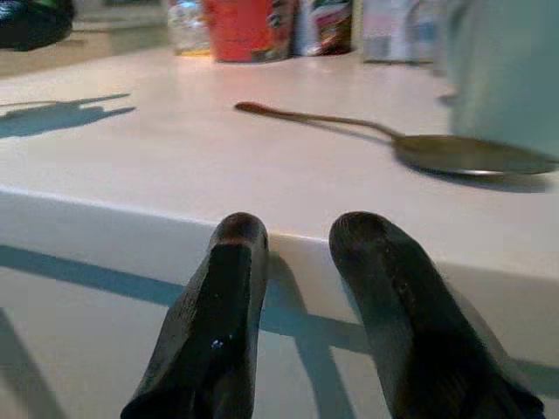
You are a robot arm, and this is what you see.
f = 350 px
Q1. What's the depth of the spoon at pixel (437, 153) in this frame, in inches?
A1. Roughly 6.4 in.

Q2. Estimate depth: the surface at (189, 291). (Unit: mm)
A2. Approximately 71 mm.

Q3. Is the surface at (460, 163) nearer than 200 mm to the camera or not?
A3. Yes.

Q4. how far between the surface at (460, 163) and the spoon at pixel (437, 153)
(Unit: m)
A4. My estimate is 0.014 m.

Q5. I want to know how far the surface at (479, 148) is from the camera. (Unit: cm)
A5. Depth: 16.2 cm.

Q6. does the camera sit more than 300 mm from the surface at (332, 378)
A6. No.

